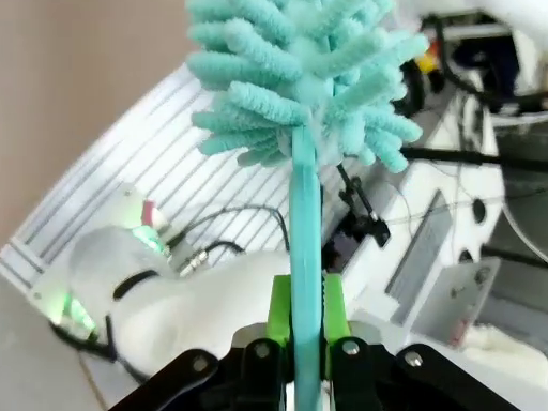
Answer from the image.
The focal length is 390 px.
Checking: how far is point [180, 222] from my camera right now (cm)? No need to be exact. -> About 64 cm.
I want to know how far point [527, 52] is from the camera. Answer in cm. No need to be exact. -> About 162 cm.
At what distance from the camera does point [541, 367] appear (cm)? No need to be exact. -> About 113 cm.
How far is point [537, 67] from me, looking through this camera (cm)? No need to be exact. -> About 175 cm.
